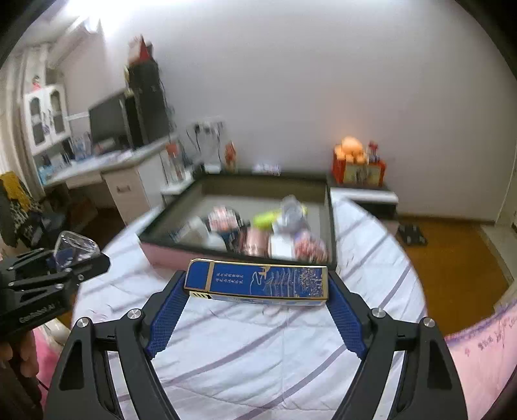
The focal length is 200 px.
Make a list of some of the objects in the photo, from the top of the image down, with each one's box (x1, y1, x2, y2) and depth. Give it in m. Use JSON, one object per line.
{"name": "black computer tower", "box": [129, 59, 173, 144], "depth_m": 0.834}
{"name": "black computer monitor", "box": [89, 92, 129, 147], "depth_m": 1.070}
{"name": "white desk", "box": [45, 136, 169, 224], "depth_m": 0.932}
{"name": "red box", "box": [332, 153, 386, 187], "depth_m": 1.061}
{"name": "pink storage box", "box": [139, 173, 336, 270], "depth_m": 0.427}
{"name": "clear plastic bag", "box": [273, 195, 309, 235], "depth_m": 0.284}
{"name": "clear plastic bag", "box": [294, 231, 328, 264], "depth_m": 0.240}

